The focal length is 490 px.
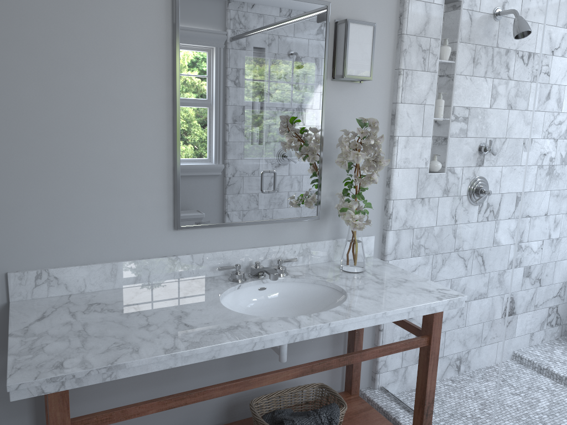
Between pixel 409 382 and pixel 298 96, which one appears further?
pixel 409 382

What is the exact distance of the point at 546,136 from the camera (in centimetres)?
492

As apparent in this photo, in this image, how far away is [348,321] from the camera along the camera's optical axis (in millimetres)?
1742

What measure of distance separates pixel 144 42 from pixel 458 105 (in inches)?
165

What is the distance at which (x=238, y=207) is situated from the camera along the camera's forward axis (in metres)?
2.13

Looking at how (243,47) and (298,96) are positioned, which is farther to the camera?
(298,96)

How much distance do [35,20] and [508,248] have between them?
14.0ft

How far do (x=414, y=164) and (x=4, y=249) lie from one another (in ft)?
14.0

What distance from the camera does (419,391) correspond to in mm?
2093

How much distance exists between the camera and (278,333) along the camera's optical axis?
1.61 meters

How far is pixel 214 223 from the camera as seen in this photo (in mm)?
2092

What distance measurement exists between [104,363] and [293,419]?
906 millimetres

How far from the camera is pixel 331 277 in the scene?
219 centimetres

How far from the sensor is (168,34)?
1.89m

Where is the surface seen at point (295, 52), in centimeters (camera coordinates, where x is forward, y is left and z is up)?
(212, -5, 69)

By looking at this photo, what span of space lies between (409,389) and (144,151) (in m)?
3.85

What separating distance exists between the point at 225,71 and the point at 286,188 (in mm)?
579

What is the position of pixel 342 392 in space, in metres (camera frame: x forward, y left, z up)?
(2.57, -0.31, -0.94)

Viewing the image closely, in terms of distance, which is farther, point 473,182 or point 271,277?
point 473,182

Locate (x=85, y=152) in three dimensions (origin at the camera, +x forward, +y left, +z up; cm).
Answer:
(183, 74, 22)

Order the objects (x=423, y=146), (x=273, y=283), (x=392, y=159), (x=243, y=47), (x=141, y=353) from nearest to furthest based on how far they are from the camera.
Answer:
(x=141, y=353)
(x=243, y=47)
(x=273, y=283)
(x=392, y=159)
(x=423, y=146)

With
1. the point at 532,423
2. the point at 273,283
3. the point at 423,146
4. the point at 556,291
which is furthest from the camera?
the point at 423,146

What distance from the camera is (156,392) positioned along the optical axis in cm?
214
